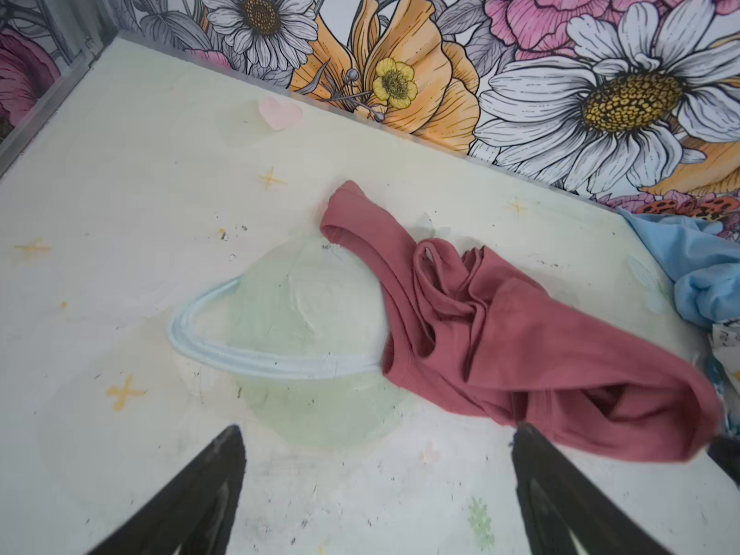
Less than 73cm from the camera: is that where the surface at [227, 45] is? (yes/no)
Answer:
Yes.
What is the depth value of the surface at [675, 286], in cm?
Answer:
43.7cm.
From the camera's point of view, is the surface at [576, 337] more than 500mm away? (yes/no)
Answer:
No.
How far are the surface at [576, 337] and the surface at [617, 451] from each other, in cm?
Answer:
8.3cm.
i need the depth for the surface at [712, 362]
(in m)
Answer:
0.403m.
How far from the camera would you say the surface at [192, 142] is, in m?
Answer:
0.331m.
